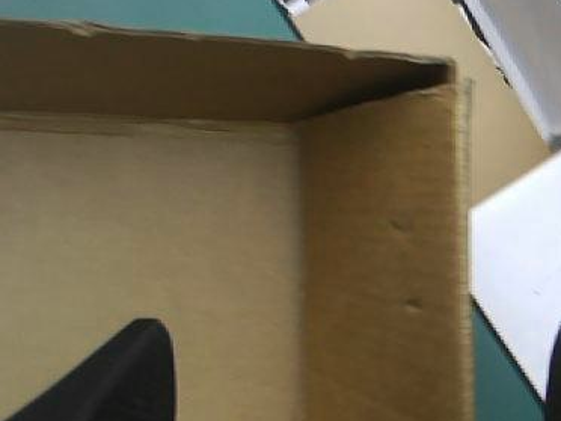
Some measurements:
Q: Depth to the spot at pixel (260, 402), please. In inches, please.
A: 11.6 in
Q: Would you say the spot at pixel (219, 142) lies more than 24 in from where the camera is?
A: nope
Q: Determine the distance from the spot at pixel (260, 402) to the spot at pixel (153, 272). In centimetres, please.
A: 6.5 cm
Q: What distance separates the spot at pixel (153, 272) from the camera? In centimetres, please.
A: 29.5 cm
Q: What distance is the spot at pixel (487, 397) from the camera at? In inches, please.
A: 11.5 in
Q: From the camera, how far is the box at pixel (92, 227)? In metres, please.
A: 0.295 m
